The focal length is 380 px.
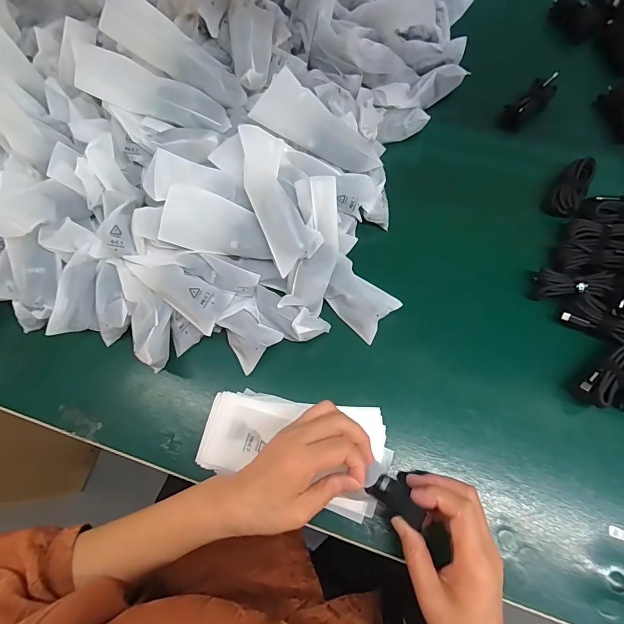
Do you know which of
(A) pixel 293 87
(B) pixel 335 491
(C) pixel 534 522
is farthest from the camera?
(A) pixel 293 87

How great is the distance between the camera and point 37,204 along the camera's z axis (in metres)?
0.408

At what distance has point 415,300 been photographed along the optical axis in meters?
0.448

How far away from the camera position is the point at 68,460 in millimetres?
1024

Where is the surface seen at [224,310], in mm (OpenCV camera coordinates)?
(-93, -1, 411)

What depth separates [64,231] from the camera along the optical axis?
41.5 centimetres

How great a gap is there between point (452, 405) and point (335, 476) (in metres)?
0.158

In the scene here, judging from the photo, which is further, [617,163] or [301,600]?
[617,163]

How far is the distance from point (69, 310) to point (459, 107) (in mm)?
567

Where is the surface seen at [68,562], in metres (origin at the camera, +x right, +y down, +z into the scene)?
(-0.191, 0.197, 0.307)

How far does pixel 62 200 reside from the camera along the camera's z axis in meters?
0.427

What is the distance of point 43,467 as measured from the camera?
95.8cm

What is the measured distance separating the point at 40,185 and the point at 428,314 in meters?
0.446

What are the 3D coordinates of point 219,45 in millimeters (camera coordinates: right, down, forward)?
(-109, -318, 460)

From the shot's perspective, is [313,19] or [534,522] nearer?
[534,522]

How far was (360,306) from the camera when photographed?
16.09 inches

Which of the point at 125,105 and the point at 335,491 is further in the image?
the point at 125,105

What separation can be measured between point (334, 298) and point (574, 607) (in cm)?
35.6

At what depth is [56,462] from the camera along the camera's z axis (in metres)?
0.991

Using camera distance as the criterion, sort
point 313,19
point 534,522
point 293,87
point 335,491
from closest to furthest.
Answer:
1. point 335,491
2. point 534,522
3. point 293,87
4. point 313,19

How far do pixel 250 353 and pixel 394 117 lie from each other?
0.352 meters

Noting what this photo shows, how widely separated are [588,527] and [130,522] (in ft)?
1.349

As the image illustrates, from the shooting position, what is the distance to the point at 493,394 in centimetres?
39.7
